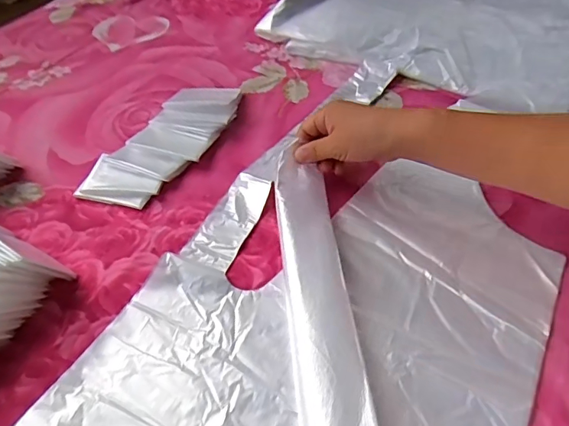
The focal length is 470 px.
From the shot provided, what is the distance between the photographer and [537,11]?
0.634 metres

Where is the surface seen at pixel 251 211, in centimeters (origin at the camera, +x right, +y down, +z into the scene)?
(-3.3, -0.2, 45.5)

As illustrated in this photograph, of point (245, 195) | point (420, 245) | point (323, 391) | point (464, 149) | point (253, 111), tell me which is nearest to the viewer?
point (323, 391)

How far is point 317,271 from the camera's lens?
37.9 centimetres

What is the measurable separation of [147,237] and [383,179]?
240mm

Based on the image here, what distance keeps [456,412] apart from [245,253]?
212 mm

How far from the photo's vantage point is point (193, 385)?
0.344 meters

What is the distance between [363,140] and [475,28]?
1.042 ft

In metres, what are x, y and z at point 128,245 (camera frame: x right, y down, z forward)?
(-0.147, 0.031, 0.439)

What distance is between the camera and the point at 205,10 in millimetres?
769

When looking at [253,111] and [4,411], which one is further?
[253,111]

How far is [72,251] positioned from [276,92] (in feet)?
1.022

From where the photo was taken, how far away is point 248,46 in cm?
67.5

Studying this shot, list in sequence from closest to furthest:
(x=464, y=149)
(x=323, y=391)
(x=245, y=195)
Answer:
1. (x=323, y=391)
2. (x=464, y=149)
3. (x=245, y=195)

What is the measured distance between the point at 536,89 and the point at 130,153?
0.466 metres

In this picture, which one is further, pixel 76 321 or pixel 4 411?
pixel 76 321

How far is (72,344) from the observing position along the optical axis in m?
0.371

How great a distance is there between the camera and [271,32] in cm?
66.8

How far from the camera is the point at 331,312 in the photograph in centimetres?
34.9

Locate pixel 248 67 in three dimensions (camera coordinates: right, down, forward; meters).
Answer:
(-0.050, -0.199, 0.636)

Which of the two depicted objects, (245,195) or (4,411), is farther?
(245,195)

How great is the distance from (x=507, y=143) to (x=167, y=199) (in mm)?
319

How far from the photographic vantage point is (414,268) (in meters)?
0.402
